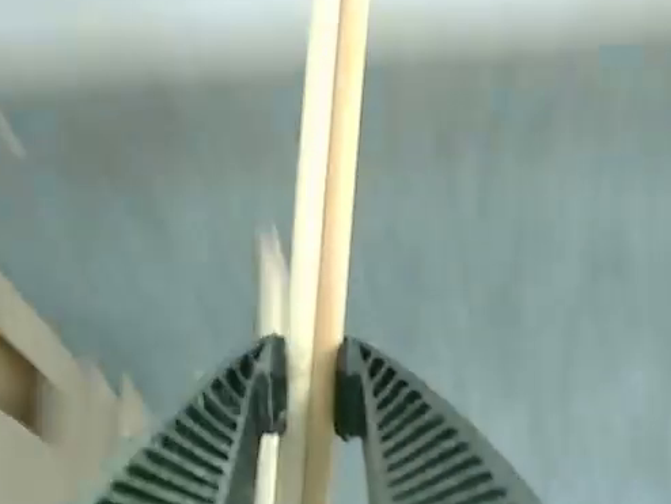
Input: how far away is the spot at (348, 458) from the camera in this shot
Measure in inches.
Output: 10.9
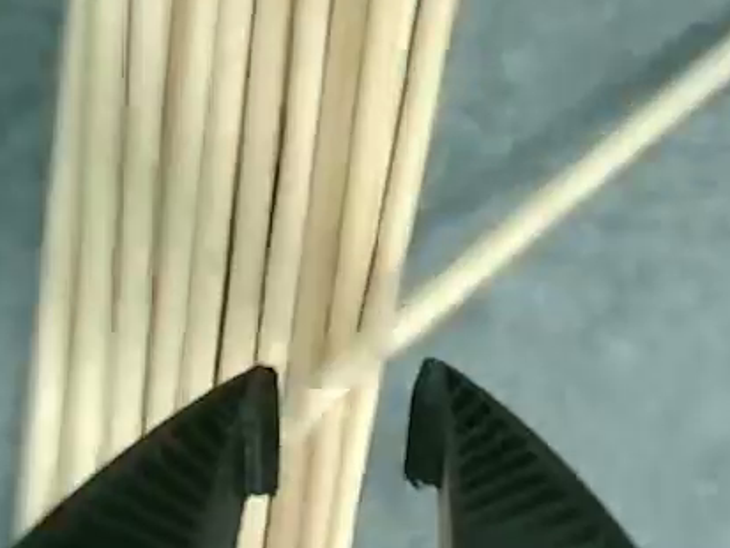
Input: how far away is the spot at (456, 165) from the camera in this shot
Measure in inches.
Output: 6.0
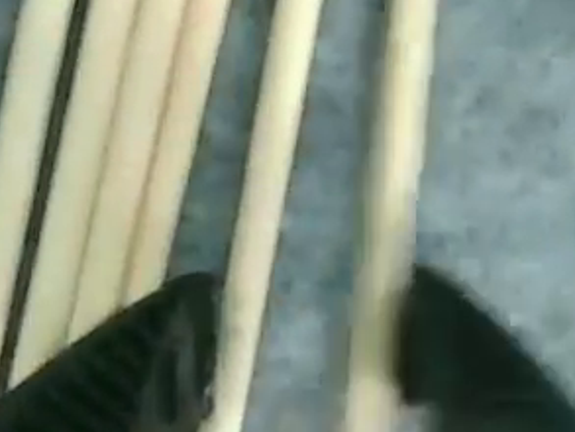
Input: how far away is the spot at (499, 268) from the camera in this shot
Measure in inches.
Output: 5.9
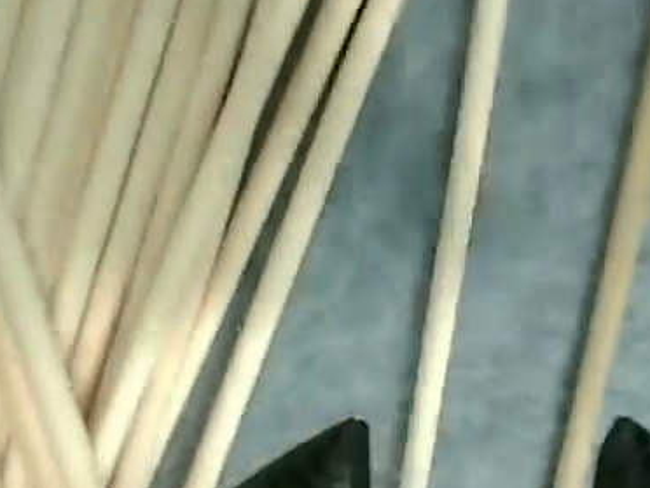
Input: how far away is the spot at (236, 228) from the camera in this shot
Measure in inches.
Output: 5.8
